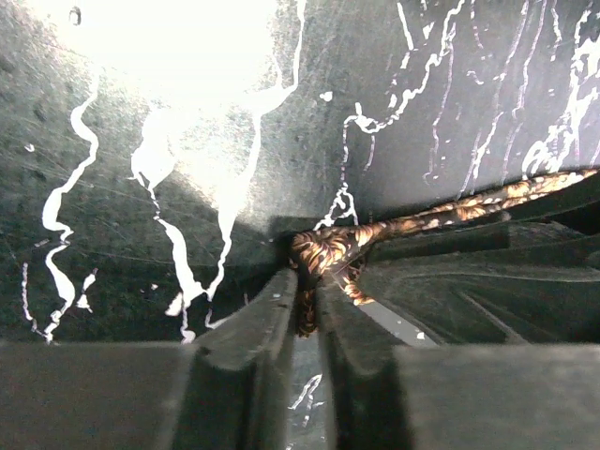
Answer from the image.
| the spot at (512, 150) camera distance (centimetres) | 21.7 |
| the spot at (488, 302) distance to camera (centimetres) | 13.5 |
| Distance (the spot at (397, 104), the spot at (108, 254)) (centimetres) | 11.3 |
